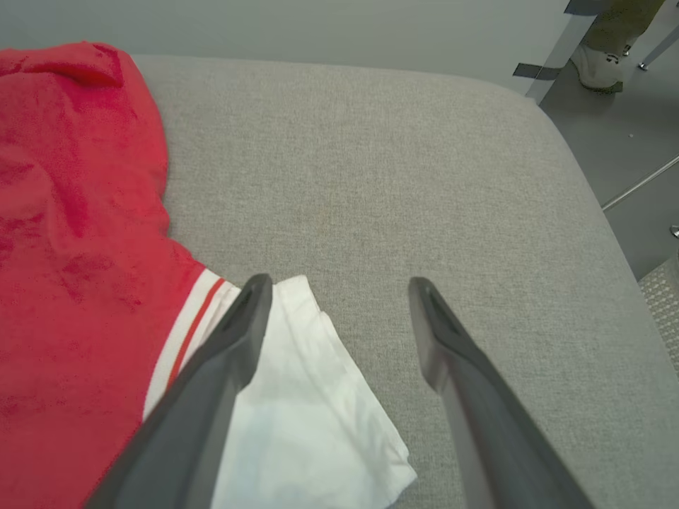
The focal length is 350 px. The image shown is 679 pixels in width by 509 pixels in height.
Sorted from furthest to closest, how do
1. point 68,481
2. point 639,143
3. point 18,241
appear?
point 639,143
point 18,241
point 68,481

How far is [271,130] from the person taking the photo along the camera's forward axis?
0.276m

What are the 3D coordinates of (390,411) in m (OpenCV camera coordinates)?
(0.027, 0.083, 0.182)

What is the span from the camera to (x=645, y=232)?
0.781 metres

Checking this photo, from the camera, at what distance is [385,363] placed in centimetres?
19.3

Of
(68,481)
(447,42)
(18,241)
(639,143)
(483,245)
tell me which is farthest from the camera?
(639,143)

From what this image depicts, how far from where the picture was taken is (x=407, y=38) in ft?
1.589

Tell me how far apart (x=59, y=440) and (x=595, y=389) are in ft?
0.946

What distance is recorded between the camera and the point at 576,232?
27.3 centimetres

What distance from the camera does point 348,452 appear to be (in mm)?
171

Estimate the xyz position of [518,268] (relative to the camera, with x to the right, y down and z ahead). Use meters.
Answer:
(0.123, 0.010, 0.242)

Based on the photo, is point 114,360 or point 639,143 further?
point 639,143

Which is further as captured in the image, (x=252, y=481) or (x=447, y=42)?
(x=447, y=42)

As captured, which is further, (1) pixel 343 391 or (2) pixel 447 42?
(2) pixel 447 42

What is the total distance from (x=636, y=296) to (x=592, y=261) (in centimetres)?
3.8

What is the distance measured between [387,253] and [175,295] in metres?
0.130

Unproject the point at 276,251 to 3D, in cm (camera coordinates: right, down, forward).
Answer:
(-4.0, -0.2, 21.8)

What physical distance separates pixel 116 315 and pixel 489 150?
304 mm

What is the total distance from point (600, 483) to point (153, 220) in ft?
0.932

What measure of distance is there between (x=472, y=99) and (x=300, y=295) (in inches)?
11.11

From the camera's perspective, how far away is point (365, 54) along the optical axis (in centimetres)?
50.5

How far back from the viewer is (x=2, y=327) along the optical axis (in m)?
0.170

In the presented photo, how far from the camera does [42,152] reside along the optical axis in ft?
0.664
